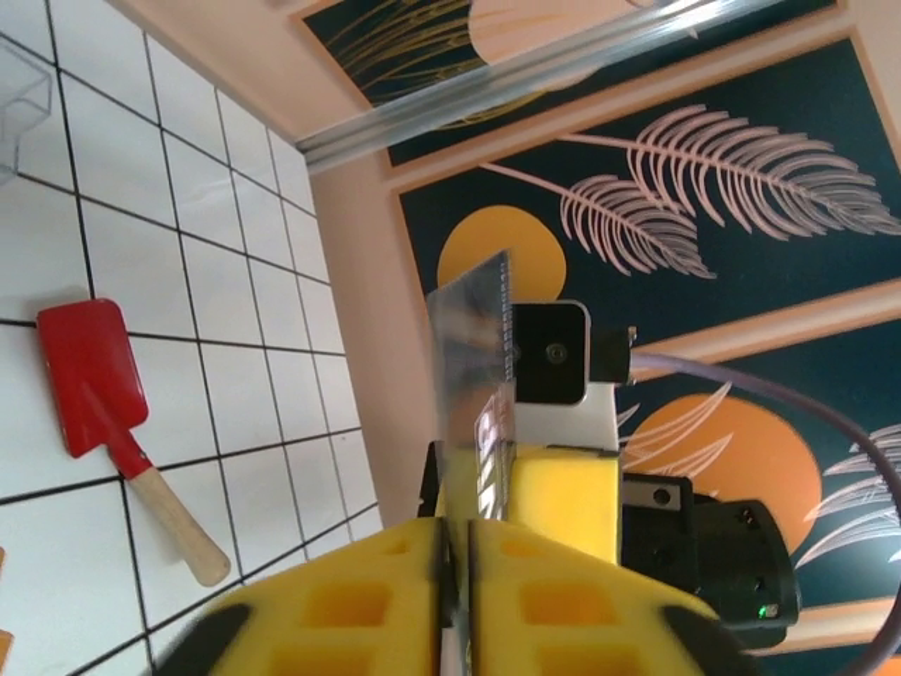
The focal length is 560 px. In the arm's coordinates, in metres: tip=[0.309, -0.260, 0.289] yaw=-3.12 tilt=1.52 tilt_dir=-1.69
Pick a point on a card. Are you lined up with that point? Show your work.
Card: at (470, 352)
Spot straight below the gripper: left of the image
Offset right in the image ≈ -0.028 m (measured parallel to the ground, though from here the point appears right of the landing spot)
Offset up in the image ≈ 0.014 m
Image right, in the arm's axes = (cos(yaw), sin(yaw)) = (cos(-3.12), sin(-3.12)) = (-1.000, -0.022)
Image up, in the arm's axes = (-sin(yaw), cos(yaw)) = (0.022, -1.000)
Move = offset right × image right + offset up × image up = -0.028 × (-1.000, -0.022) + 0.014 × (0.022, -1.000) = (0.028, -0.013) m
Target = tip + move = (0.309, -0.260) + (0.028, -0.013) = (0.337, -0.273) m
Length of the move = √(0.028² + (-0.013)²) = 0.031 m
Lined up (within 0.02 m)? 0.031 ≥ 0.02, so no
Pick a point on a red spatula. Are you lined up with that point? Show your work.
Red spatula: at (92, 395)
Spot straight below the gripper: left of the image
Offset right in the image ≈ 0.058 m
Offset up in the image ≈ 0.207 m
Image right, in the arm's axes = (cos(yaw), sin(yaw)) = (cos(-3.12), sin(-3.12)) = (-1.000, -0.022)
Image up, in the arm's axes = (-sin(yaw), cos(yaw)) = (0.022, -1.000)
Move = offset right × image right + offset up × image up = 0.058 × (-1.000, -0.022) + 0.207 × (0.022, -1.000) = (-0.053, -0.208) m
Target = tip + move = (0.309, -0.260) + (-0.053, -0.208) = (0.256, -0.468) m
Length of the move = √((-0.053)² + (-0.208)²) = 0.215 m
Lined up (within 0.02 m)? 0.215 ≥ 0.02, so no
